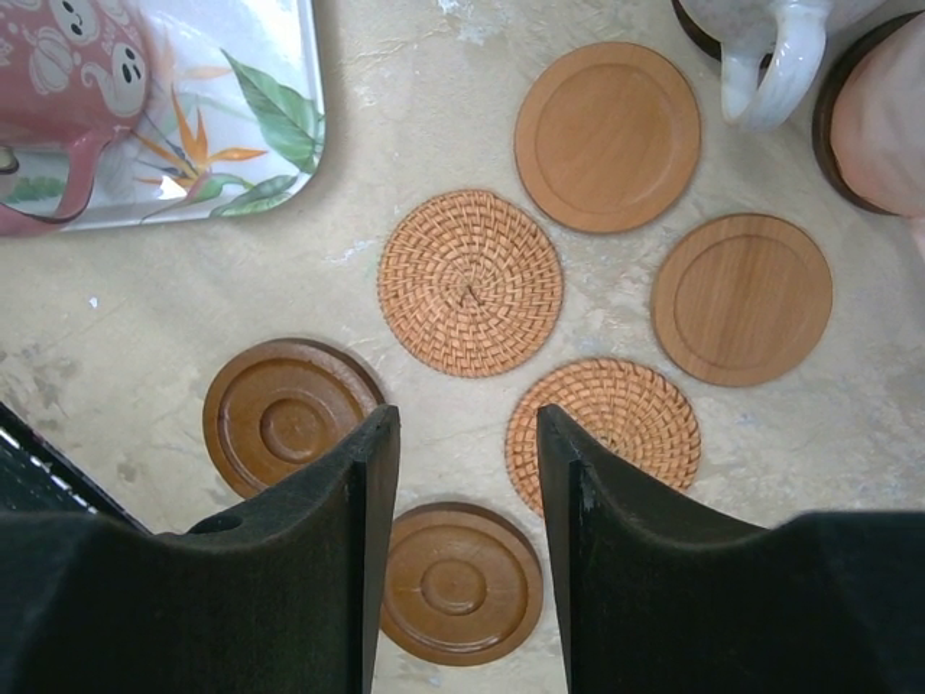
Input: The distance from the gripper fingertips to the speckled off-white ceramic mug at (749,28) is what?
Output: 19 centimetres
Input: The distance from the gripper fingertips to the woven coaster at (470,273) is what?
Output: 16 centimetres
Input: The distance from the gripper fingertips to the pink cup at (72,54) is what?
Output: 23 centimetres
